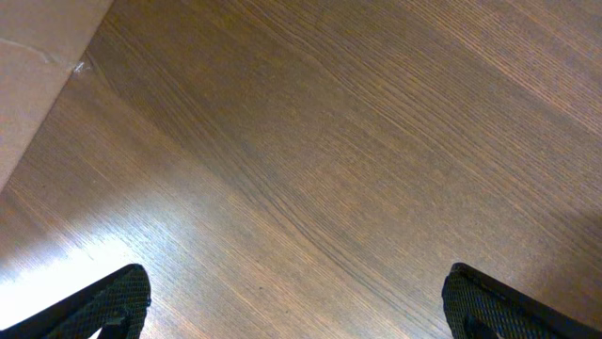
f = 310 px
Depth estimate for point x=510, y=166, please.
about 12.4 inches

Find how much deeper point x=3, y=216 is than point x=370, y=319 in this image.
about 3.5 inches

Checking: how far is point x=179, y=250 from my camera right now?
about 15.2 inches

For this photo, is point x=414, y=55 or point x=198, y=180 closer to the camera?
point x=414, y=55

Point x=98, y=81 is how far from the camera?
about 15.7 inches

